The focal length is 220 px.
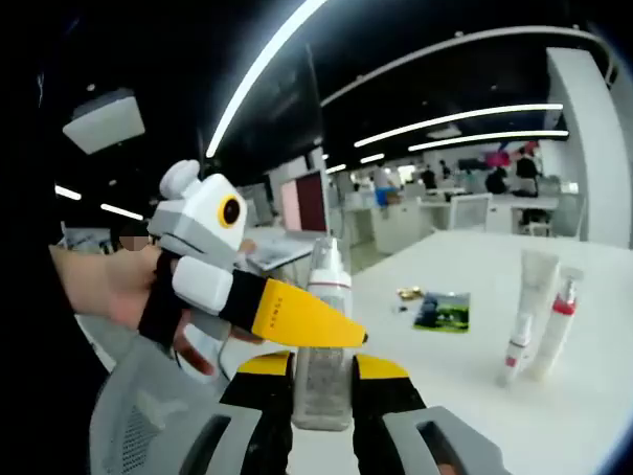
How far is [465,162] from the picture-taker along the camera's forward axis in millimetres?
3901

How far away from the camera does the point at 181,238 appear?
129 mm

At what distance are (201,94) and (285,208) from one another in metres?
2.41

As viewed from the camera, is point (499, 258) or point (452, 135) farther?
point (452, 135)

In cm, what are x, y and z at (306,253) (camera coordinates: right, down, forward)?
(-3.3, 5.1, 69.2)

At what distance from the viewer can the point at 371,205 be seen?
3.21 meters

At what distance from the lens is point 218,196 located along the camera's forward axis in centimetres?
15.6

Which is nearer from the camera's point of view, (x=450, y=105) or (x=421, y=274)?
(x=421, y=274)

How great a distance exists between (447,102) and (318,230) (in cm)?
433.4

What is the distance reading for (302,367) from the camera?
88mm

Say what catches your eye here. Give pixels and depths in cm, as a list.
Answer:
- white cap (330, 261): 14.7 cm

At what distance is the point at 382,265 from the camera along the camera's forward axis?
0.78 meters

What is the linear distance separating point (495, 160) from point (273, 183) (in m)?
5.04

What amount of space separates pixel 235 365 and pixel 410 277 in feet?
1.76

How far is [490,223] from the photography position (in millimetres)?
1747

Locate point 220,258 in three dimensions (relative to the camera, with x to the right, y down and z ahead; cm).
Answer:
(-7.8, 1.6, 16.7)

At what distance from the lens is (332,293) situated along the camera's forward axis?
12.4 cm

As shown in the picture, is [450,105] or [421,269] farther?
[450,105]
